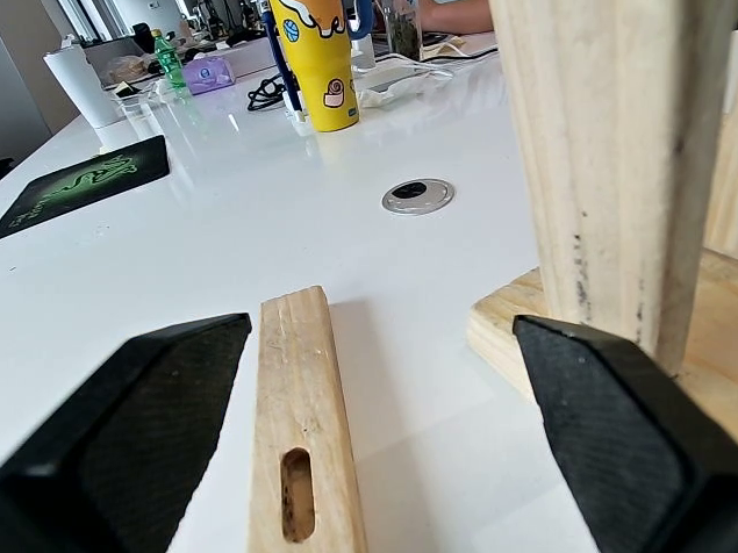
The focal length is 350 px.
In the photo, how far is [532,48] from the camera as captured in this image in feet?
0.232

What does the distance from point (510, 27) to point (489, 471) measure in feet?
0.431

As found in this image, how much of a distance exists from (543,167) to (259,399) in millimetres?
132

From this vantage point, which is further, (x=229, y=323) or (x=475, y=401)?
(x=475, y=401)

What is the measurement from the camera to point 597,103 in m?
0.067

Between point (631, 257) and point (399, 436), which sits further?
point (399, 436)

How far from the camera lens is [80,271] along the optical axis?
0.325m

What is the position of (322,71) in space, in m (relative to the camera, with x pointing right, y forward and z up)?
(-0.056, 0.450, 0.249)

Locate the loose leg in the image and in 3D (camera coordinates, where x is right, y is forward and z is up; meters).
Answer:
(301, 438), at (-0.025, 0.128, -0.060)

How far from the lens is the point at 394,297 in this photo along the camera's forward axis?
20.4 centimetres

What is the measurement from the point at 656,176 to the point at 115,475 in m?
0.104

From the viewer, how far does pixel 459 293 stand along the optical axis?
0.640ft

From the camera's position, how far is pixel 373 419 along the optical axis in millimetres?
148

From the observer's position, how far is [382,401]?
0.154 m

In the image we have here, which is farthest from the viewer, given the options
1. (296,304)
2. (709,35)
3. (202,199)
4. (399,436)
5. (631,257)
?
(202,199)

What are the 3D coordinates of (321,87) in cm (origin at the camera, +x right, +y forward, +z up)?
(-5.9, 46.2, 23.6)

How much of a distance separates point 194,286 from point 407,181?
0.628 feet

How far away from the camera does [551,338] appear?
0.073 meters
